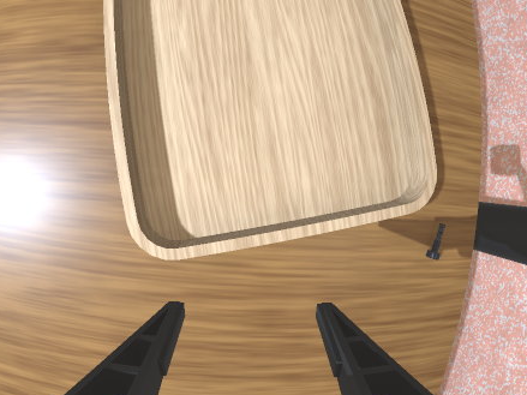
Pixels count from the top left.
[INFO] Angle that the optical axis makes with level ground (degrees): 81°
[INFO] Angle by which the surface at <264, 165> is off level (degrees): 0°
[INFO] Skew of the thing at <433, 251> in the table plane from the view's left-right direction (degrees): 72°
